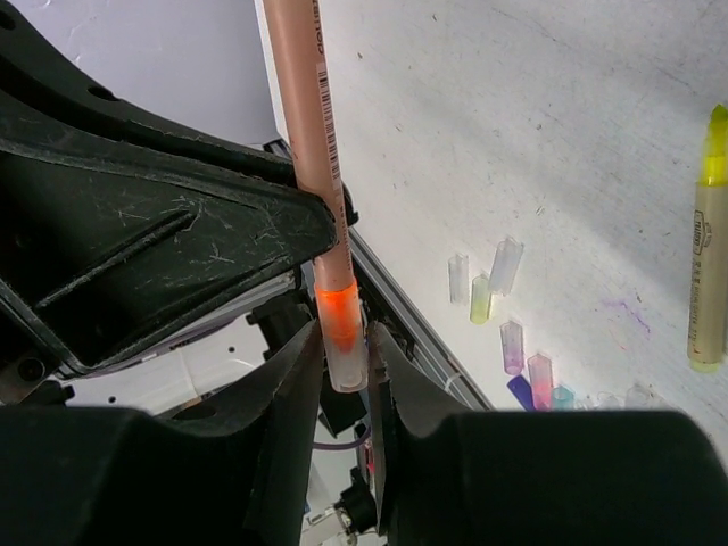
Q1. What depth would a depth sensor at the camera report for point (240,273)? Roughly is fine.
A1. 118 millimeters

Q2. Is it the case that point (42,330) is closer to the camera than point (544,184)?
A2. yep

Q3. Depth to point (363,71), please. Roughly is fine.
A3. 353 millimeters

Q4. does point (705,266) exceed 80 millimeters in distance from the camera
A4. yep

Q5. Measure how far point (544,184) and point (498,486) are from each other. Roughly is fine.
A5. 223 millimeters

Q6. Point (240,273) is how far from point (42,330)? Roughly is fine.
A6. 55 millimeters

